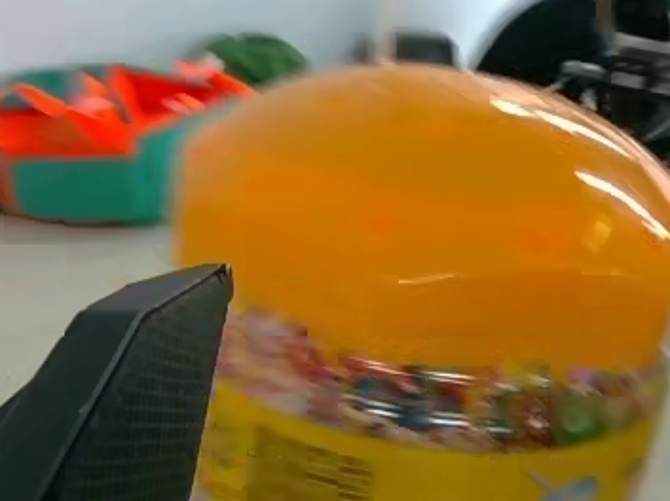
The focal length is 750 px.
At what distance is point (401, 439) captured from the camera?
121 millimetres

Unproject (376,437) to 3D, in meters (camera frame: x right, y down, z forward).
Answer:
(0.007, 0.030, 0.121)

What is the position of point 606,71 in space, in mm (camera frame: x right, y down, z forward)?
(159, -106, 423)

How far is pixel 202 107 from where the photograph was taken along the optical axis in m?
0.706

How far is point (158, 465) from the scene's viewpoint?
0.076 meters

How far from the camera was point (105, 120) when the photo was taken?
625mm

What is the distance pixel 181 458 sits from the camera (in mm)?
83

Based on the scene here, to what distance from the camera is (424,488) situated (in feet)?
0.402

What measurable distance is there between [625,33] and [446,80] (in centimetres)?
31.4

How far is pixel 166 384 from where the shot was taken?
0.079 meters

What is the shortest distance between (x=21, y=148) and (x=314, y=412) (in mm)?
558

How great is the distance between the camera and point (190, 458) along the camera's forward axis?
0.285 feet

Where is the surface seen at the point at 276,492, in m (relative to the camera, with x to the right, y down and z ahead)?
(-0.010, 0.042, 0.131)

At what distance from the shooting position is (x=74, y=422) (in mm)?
64
